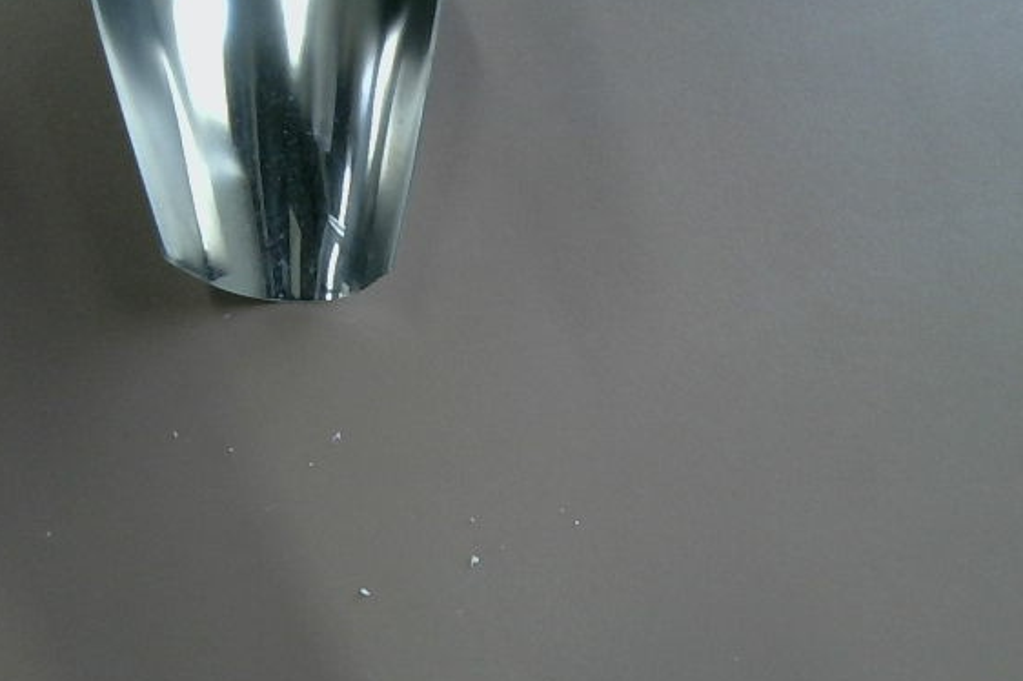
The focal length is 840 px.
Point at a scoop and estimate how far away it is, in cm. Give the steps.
Location: (268, 66)
Edges: (126, 123), (421, 123)
Apparent span = 421 − 126 = 295 px
True span ≈ 8.3 cm
Depth = focal length × true span / apparent span = 840 × 8.3 / 295 = 23.6 cm
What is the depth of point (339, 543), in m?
0.29
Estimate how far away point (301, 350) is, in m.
0.28
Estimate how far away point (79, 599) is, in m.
0.28
